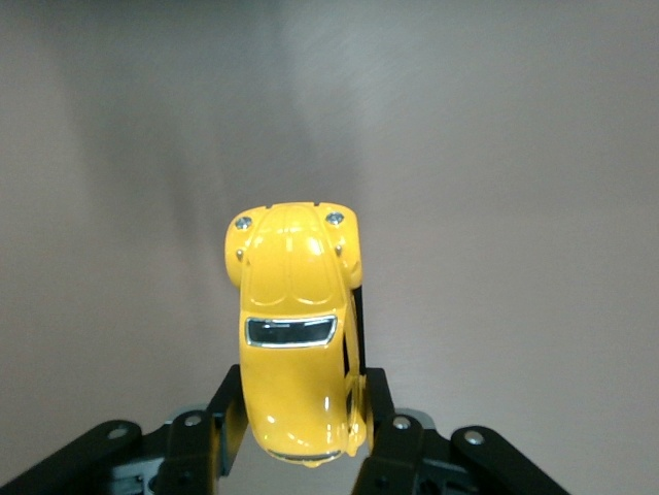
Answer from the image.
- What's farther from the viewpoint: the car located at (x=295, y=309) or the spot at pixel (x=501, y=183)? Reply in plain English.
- The farther one is the spot at pixel (x=501, y=183).
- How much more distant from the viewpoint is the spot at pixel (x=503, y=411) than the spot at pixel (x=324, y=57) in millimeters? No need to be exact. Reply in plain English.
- About 33 mm further away.
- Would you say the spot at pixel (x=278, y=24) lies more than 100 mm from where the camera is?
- yes
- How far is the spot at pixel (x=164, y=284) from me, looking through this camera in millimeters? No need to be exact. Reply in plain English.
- Roughly 215 mm from the viewpoint.
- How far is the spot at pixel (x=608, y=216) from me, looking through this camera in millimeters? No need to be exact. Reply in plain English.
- Estimated at 220 mm.
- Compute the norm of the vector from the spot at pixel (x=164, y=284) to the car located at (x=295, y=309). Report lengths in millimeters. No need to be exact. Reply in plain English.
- About 116 mm.
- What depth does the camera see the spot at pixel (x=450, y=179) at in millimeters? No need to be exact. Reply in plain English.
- The depth is 214 mm.
